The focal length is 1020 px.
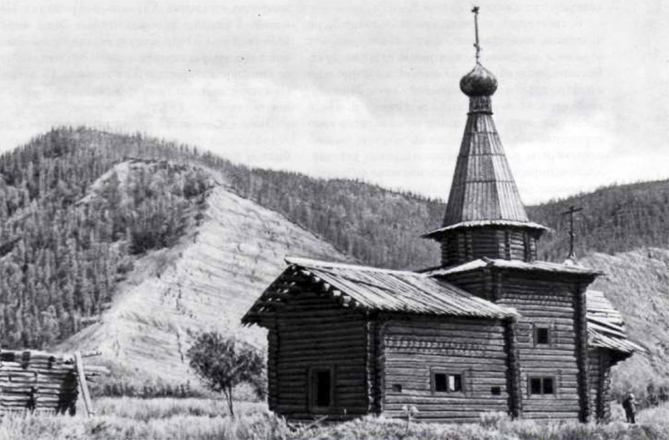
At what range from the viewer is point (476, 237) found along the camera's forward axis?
116 ft

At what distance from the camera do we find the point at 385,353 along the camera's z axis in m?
28.8

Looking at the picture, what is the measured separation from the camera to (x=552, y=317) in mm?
33938

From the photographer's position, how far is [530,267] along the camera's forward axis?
33094 millimetres

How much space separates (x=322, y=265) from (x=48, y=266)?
149ft

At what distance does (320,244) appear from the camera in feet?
261

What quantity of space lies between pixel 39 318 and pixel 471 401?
41.7 m

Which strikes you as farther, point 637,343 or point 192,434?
point 637,343

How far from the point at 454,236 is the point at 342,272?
6472 mm

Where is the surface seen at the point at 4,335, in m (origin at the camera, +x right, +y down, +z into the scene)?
(-20.44, 7.15, 63.44)

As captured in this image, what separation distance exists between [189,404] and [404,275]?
1312cm

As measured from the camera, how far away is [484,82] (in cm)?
3697

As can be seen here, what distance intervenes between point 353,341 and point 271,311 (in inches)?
140

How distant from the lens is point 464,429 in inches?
1041

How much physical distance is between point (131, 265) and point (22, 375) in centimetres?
4038

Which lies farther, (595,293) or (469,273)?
(595,293)

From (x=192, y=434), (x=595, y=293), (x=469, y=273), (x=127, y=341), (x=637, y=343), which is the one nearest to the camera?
(x=192, y=434)

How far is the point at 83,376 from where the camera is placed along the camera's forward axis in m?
30.2

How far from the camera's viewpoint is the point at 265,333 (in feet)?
216

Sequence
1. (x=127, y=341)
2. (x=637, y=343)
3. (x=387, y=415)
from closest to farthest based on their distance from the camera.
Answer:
(x=387, y=415) → (x=127, y=341) → (x=637, y=343)

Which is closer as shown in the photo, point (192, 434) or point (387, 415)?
point (192, 434)

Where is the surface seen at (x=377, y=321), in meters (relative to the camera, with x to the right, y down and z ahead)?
(1.19, 2.84, 28.64)

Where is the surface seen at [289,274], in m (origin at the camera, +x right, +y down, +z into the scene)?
(-1.31, 1.59, 30.16)
